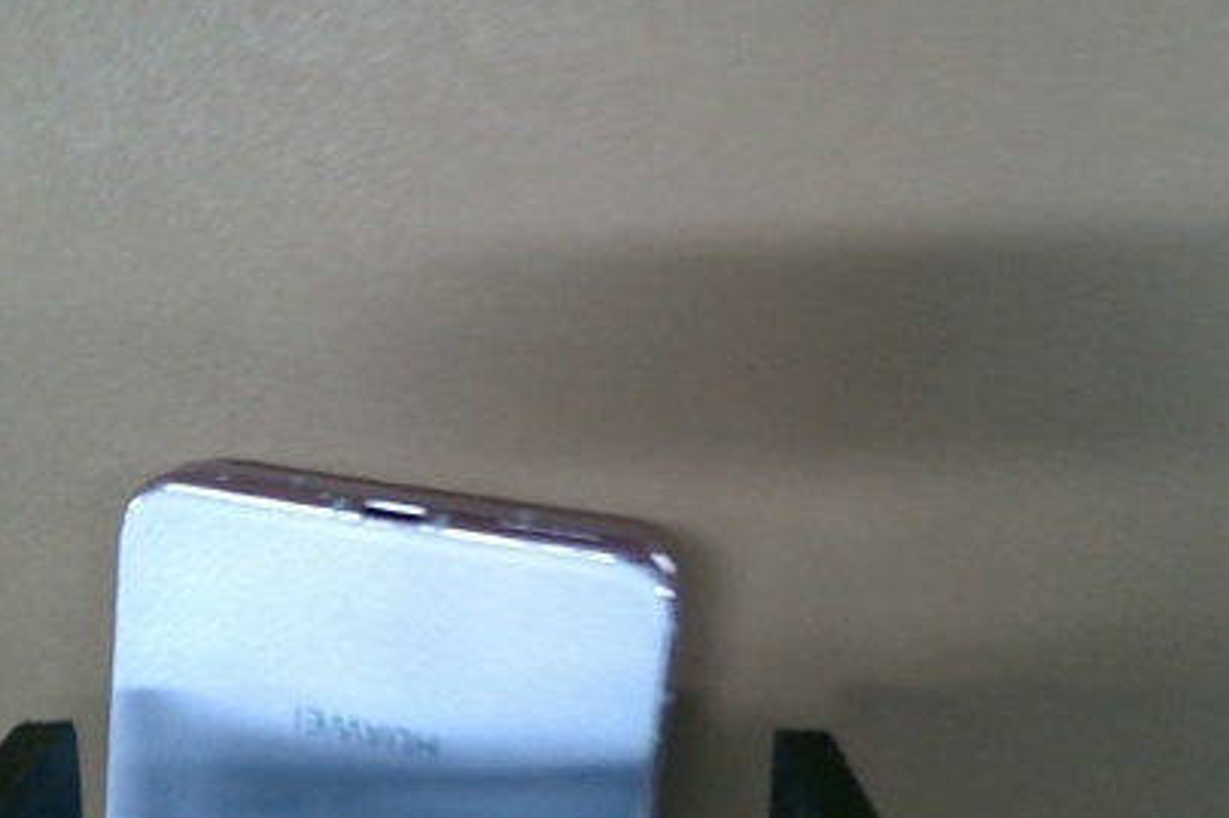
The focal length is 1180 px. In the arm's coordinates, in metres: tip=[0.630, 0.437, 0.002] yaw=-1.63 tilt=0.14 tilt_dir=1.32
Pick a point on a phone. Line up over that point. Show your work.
Phone: pixel (393, 786)
Where the gripper would land: (438, 758)
Gap right in the picture ≈ -0.003 m
Gap up in the picture ≈ 0.002 m
Picture right, in the arm's axes = (cos(yaw), sin(yaw)) = (cos(-1.63), sin(-1.63)) = (-0.059, -0.998)
Picture up, in the arm's axes = (-sin(yaw), cos(yaw)) = (0.998, -0.059)
Move = gap right · picture right + gap up · picture up = -0.003 · (-0.059, -0.998) + 0.002 · (0.998, -0.059) = (0.002, 0.003) m
Goal = tip + move = (0.630, 0.437) + (0.002, 0.003) = (0.632, 0.440) m
Length of the move = √(0.002² + 0.003²) = 0.004 m
Lined up to begin with (within 0.02 m)? 0.004 < 0.02, so yes
